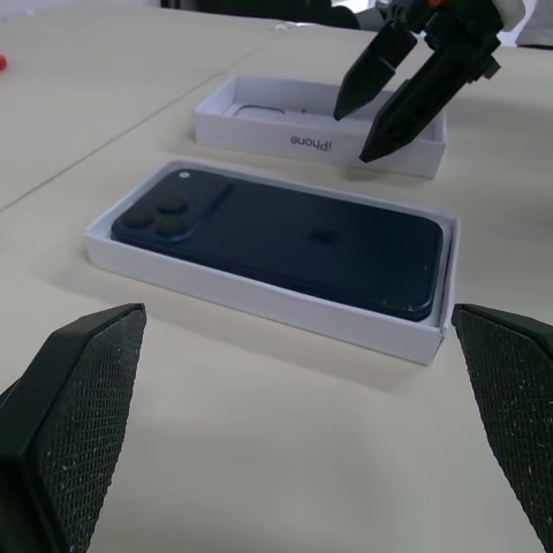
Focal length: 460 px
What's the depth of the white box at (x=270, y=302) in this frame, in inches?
8.0 inches.
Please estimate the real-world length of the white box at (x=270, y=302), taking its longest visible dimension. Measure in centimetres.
17.8 centimetres.
